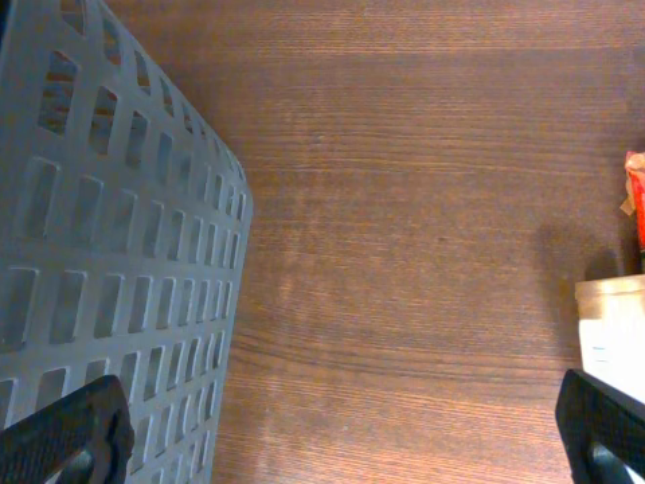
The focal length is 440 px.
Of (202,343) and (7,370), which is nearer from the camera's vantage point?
(7,370)

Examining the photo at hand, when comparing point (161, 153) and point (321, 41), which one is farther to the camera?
point (321, 41)

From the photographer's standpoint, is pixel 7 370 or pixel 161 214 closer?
pixel 7 370

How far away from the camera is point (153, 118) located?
0.212m

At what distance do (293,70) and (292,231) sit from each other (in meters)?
0.149

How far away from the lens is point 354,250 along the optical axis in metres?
0.361

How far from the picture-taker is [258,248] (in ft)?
1.255

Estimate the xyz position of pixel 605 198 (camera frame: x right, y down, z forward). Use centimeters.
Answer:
(21.6, -3.3, 31.9)

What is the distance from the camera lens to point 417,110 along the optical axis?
36.5cm

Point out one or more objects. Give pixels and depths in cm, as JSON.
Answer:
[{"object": "grey basket", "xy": [74, 242], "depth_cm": 16.8}]

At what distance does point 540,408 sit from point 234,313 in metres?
0.252

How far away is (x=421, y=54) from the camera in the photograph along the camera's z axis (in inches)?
14.63

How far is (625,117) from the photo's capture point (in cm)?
32.4

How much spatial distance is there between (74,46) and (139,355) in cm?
13.9

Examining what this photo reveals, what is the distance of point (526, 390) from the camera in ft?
1.030

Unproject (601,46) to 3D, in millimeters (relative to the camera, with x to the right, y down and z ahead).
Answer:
(224, -157, 336)

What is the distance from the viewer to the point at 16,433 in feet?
0.234

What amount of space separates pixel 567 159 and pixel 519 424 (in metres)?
0.205
